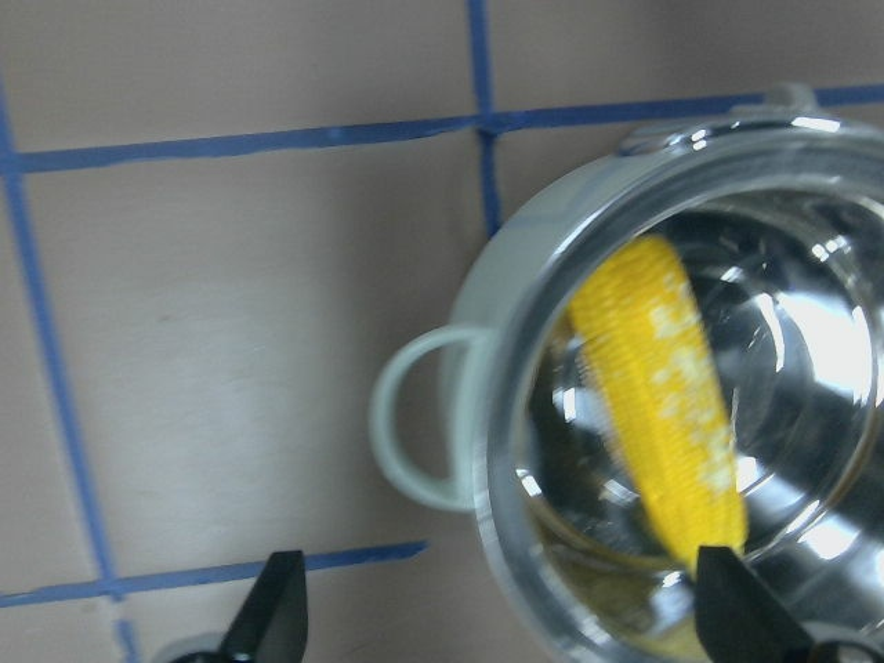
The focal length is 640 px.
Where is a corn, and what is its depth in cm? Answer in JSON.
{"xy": [633, 311], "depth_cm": 26.4}
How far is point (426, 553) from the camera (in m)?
0.378
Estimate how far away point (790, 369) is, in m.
0.336
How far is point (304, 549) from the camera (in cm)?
37.3
